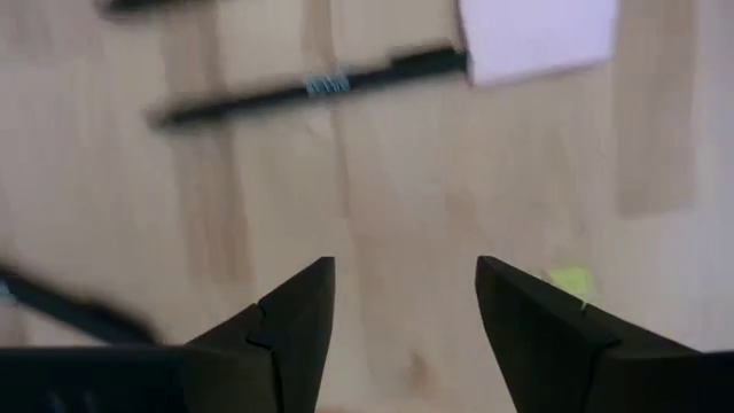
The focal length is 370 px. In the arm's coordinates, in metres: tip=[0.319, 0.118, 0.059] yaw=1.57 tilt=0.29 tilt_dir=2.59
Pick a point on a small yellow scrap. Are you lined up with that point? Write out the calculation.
Small yellow scrap: pixel (569, 279)
Where the gripper would land: (370, 233)
Gap right in the picture ≈ 0.106 m
Gap up in the picture ≈ -0.027 m
Picture right, in the arm's axes = (cos(yaw), sin(yaw)) = (cos(1.57), sin(1.57)) = (0.001, 1.000)
Picture up, in the arm's axes = (-sin(yaw), cos(yaw)) = (-1.000, 0.001)
Move = gap right * picture right + gap up * picture up = 0.106 * (0.001, 1.000) + (-0.027) * (-1.000, 0.001) = (0.027, 0.106) m
Goal = tip + move = (0.319, 0.118) + (0.027, 0.106) = (0.346, 0.224) m
Distance to move = sqrt(0.027^2 + 0.106^2) = 0.109 m
Lined up (within 0.02 m)? 0.109 >= 0.02, so no
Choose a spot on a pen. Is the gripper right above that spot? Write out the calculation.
Pen: pixel (310, 84)
Where the gripper would land: (370, 233)
Gap right in the picture ≈ -0.026 m
Gap up in the picture ≈ 0.066 m
Picture right, in the arm's axes = (cos(yaw), sin(yaw)) = (cos(1.57), sin(1.57)) = (0.001, 1.000)
Picture up, in the arm's axes = (-sin(yaw), cos(yaw)) = (-1.000, 0.001)
Move = gap right * picture right + gap up * picture up = -0.026 * (0.001, 1.000) + 0.066 * (-1.000, 0.001) = (-0.066, -0.026) m
Goal = tip + move = (0.319, 0.118) + (-0.066, -0.026) = (0.253, 0.092) m
Distance to move = sqrt((-0.066)^2 + (-0.026)^2) = 0.071 m
Lined up (within 0.02 m)? 0.071 >= 0.02, so no
